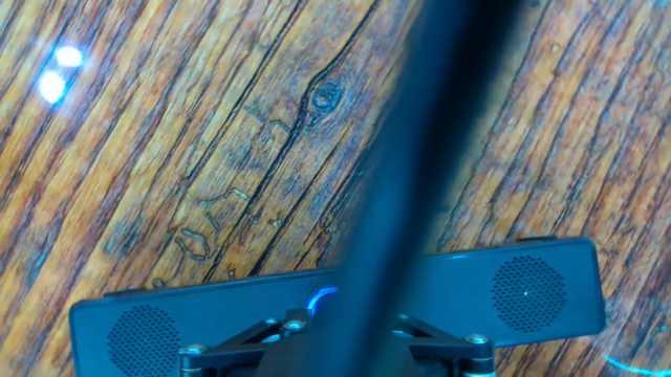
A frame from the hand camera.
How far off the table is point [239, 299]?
5.8 cm.

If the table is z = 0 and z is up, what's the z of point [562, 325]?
5.9 cm.

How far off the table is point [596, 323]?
5.9 cm.

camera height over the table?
34.0 cm.

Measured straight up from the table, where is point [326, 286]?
5.5 cm.

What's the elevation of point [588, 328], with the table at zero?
5.9 cm.

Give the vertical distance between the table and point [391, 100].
0.0 cm.

